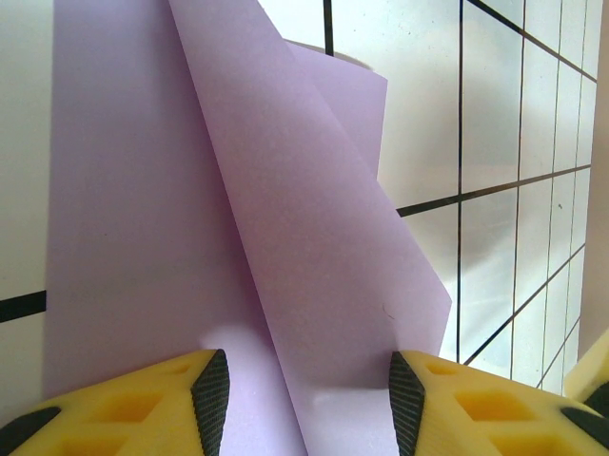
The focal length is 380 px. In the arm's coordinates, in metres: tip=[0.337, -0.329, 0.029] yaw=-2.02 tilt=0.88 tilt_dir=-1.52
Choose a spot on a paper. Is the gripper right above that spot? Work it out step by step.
Paper: pixel (153, 282)
Spot straight below the gripper: (279, 355)
Error right in the image ≈ -0.029 m
Error up in the image ≈ 0.023 m
Image right, in the arm's axes = (cos(yaw), sin(yaw)) = (cos(-2.02), sin(-2.02)) = (-0.434, -0.901)
Image up, in the arm's axes = (-sin(yaw), cos(yaw)) = (0.901, -0.434)
Move = error right * image right + error up * image up = -0.029 * (-0.434, -0.901) + 0.023 * (0.901, -0.434) = (0.033, 0.016) m
Goal = tip + move = (0.337, -0.329) + (0.033, 0.016) = (0.370, -0.313) m
Length of the move = sqrt(0.033^2 + 0.016^2) = 0.037 m
Lined up (within 0.02 m)? 0.037 >= 0.02, so no
